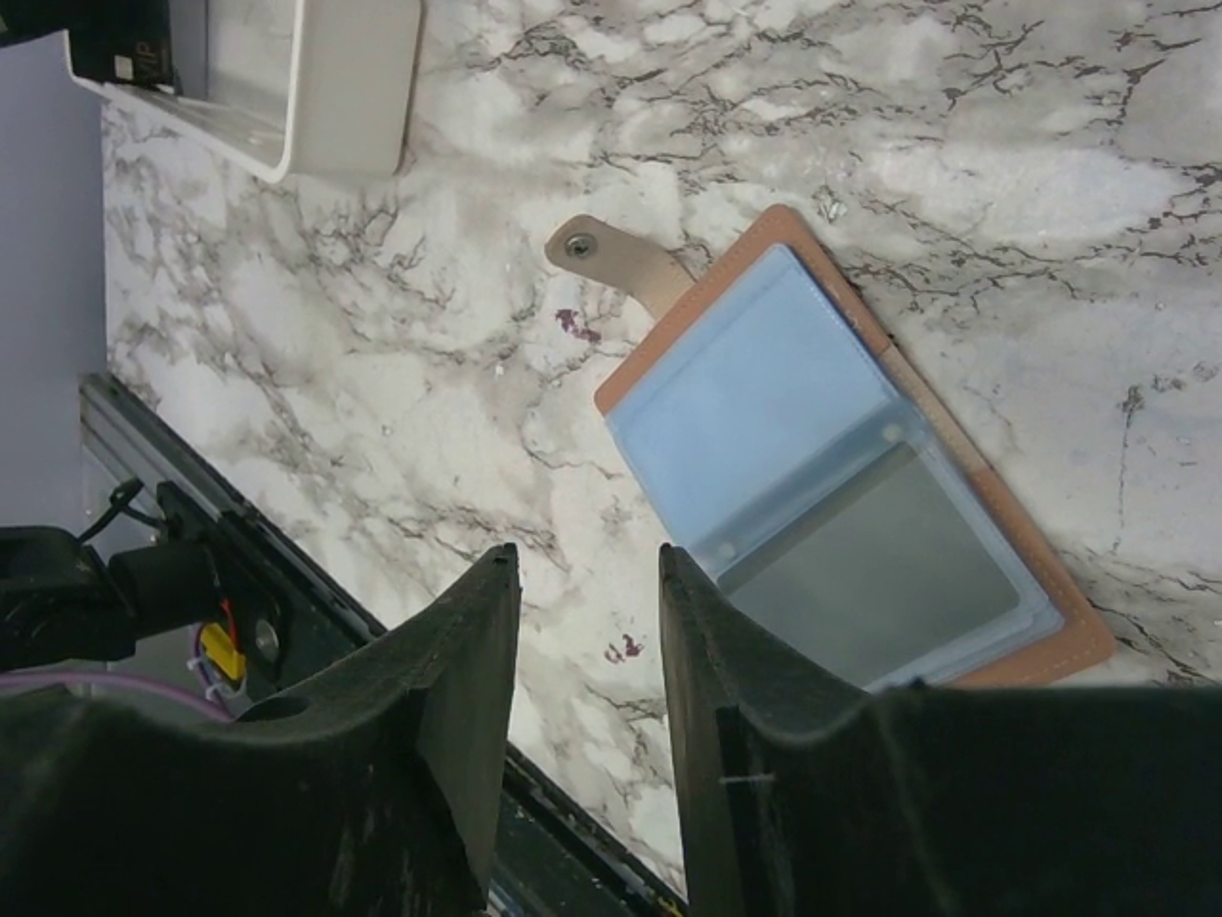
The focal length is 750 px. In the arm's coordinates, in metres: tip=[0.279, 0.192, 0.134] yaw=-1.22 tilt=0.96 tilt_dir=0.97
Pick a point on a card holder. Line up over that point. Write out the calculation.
Card holder: pixel (825, 507)
Where the gripper would land: (822, 486)
Gap right in the image ≈ 0.001 m
Gap up in the image ≈ -0.007 m
Image right, in the arm's axes = (cos(yaw), sin(yaw)) = (cos(-1.22), sin(-1.22)) = (0.344, -0.939)
Image up, in the arm's axes = (-sin(yaw), cos(yaw)) = (0.939, 0.344)
Move = gap right × image right + gap up × image up = 0.001 × (0.344, -0.939) + (-0.007) × (0.939, 0.344) = (-0.006, -0.003) m
New position = tip + move = (0.279, 0.192) + (-0.006, -0.003) = (0.273, 0.189) m
Length of the move = √((-0.006)² + (-0.003)²) = 0.007 m
Lined up before moving (within 0.02 m)? 0.007 < 0.02, so yes
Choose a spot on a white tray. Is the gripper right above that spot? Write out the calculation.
White tray: pixel (308, 75)
Where the gripper would land: (822, 486)
Gap right in the image ≈ -0.198 m
Gap up in the image ≈ 0.155 m
Image right, in the arm's axes = (cos(yaw), sin(yaw)) = (cos(-1.22), sin(-1.22)) = (0.344, -0.939)
Image up, in the arm's axes = (-sin(yaw), cos(yaw)) = (0.939, 0.344)
Move = gap right × image right + gap up × image up = -0.198 × (0.344, -0.939) + 0.155 × (0.939, 0.344) = (0.077, 0.239) m
New position = tip + move = (0.279, 0.192) + (0.077, 0.239) = (0.356, 0.431) m
Length of the move = √(0.077² + 0.239²) = 0.251 m
Lined up (within 0.02 m)? 0.251 ≥ 0.02, so no
